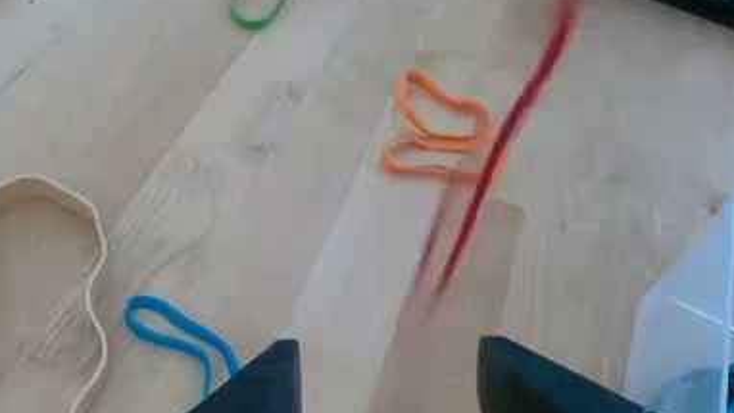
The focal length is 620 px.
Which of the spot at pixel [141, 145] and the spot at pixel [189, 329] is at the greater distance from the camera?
spot at pixel [141, 145]
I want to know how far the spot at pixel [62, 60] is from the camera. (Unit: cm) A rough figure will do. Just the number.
35
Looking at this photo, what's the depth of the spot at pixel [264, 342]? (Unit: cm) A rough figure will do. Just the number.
27
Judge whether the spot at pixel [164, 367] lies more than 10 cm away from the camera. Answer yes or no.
yes
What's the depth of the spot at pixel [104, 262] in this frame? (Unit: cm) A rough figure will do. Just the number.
27
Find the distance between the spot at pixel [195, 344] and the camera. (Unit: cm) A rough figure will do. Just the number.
26
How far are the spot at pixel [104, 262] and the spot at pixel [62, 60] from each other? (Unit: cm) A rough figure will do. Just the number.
14
